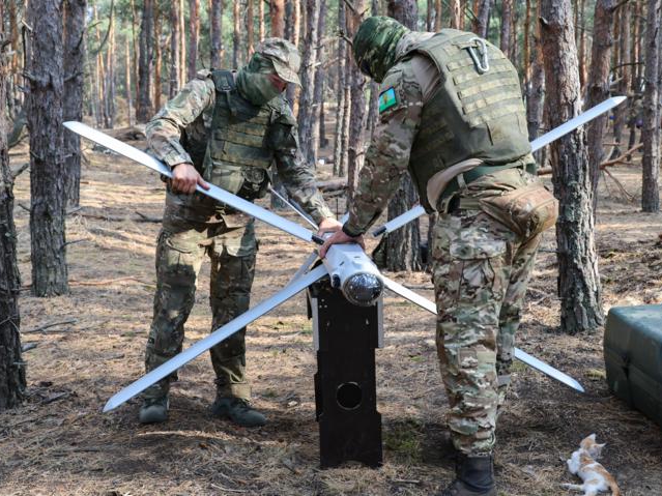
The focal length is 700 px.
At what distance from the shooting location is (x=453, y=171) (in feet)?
9.21

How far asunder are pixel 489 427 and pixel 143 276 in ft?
19.3

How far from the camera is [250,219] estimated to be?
379 cm

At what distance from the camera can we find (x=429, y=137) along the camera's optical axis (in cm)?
283

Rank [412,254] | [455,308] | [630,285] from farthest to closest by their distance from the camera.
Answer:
1. [412,254]
2. [630,285]
3. [455,308]

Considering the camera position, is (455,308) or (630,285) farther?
(630,285)

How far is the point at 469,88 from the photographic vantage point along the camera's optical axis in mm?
2749

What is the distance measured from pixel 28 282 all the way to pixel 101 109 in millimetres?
41869

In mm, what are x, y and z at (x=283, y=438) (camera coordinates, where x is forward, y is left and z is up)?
(3508, 240, -961)

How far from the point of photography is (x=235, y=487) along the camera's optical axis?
2971mm

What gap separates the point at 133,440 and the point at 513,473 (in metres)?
1.82

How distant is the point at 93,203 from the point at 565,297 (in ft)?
32.2

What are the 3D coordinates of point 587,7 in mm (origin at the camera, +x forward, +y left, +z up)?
(39513, -14490, 13558)

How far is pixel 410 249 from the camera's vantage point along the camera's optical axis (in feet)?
25.7

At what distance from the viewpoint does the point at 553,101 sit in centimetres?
505

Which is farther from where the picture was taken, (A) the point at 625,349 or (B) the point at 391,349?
(B) the point at 391,349

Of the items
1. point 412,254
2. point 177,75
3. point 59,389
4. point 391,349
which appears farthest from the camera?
point 177,75

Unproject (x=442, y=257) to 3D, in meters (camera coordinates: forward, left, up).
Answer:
(2.88, -0.46, -0.04)

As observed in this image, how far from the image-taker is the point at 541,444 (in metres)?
3.41

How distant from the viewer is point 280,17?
13.9 m

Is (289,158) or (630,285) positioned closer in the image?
(289,158)

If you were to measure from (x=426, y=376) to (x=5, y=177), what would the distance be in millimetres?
2713

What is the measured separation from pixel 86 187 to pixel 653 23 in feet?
37.3
